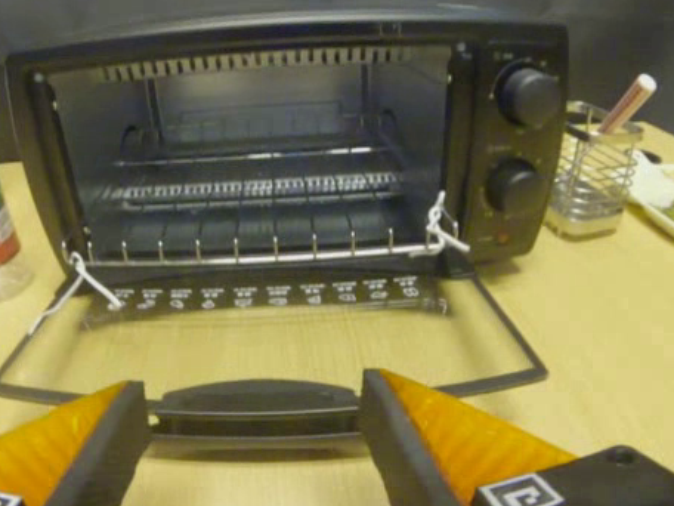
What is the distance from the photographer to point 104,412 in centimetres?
11.9

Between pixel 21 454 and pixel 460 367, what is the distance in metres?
0.241

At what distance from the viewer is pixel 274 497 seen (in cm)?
20.0

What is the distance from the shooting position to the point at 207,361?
28.2cm

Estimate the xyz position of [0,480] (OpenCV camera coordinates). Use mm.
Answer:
(-70, 64, 76)

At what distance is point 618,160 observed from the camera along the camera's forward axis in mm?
356

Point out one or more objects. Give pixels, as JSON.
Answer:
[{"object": "black electric oven", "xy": [297, 145]}, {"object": "door handle", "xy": [253, 407]}, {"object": "wire cutlery basket", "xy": [591, 176]}]

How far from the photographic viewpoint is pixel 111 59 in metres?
0.216

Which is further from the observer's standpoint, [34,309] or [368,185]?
[368,185]

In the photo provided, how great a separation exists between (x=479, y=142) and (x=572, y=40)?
1.682 ft

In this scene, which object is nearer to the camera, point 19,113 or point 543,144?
point 19,113

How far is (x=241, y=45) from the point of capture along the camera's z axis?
220 mm

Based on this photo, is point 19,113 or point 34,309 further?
point 34,309

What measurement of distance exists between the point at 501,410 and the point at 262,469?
13.4 centimetres

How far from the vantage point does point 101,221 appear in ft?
1.067

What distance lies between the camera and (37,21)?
460 millimetres

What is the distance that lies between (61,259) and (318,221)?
0.196 meters

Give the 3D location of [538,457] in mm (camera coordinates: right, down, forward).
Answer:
(51, 57, 97)
